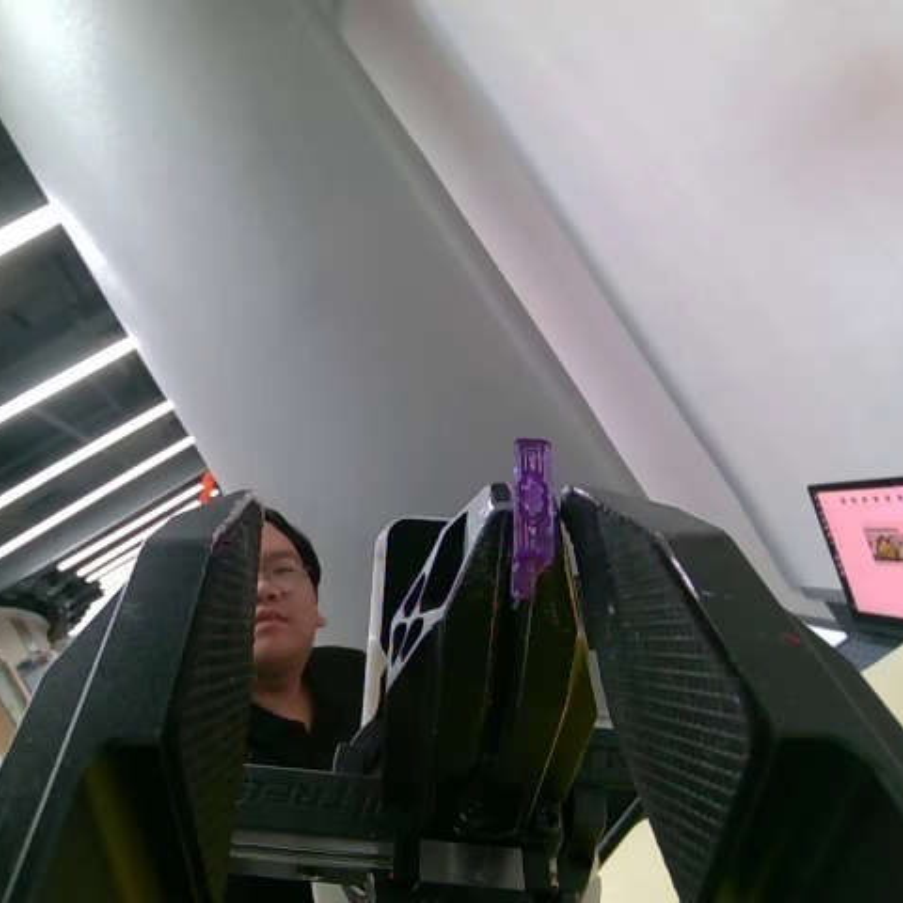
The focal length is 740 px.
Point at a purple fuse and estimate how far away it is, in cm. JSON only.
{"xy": [533, 465], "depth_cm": 9.5}
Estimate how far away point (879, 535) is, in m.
1.007
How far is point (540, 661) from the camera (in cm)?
9.5
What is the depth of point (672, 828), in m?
0.072
